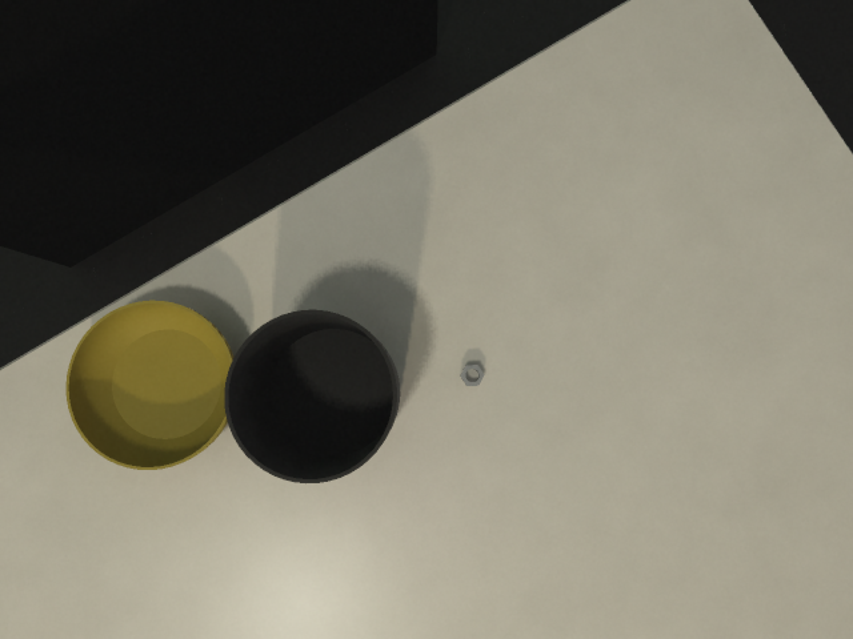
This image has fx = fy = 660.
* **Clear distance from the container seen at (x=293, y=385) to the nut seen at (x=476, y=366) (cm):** 4
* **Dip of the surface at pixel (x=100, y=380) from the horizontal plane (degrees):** 40
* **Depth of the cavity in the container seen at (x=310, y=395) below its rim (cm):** 8
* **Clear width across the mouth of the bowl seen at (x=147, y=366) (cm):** 10
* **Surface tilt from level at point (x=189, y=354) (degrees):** 0
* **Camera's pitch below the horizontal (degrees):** 85
